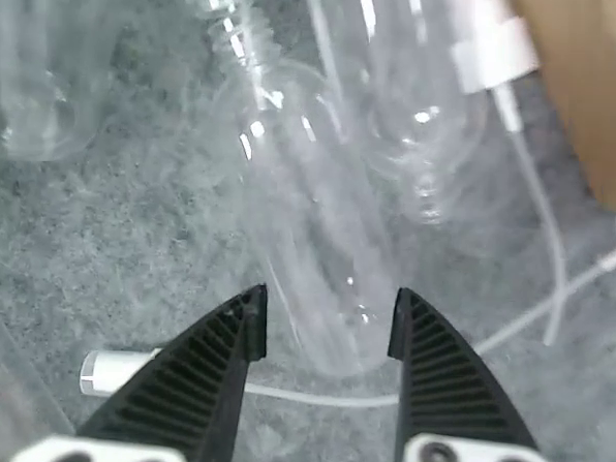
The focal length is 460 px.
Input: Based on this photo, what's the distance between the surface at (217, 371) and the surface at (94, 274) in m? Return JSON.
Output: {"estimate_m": 0.103}
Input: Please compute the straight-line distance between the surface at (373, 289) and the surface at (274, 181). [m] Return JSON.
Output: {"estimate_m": 0.060}
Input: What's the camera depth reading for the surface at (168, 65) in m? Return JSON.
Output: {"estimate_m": 0.164}
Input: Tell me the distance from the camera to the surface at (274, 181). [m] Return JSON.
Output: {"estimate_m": 0.176}
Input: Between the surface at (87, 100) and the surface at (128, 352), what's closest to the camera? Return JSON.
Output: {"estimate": "surface at (87, 100)"}
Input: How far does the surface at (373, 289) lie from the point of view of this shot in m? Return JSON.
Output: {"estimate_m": 0.190}
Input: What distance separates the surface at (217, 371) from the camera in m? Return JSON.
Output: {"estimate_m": 0.101}
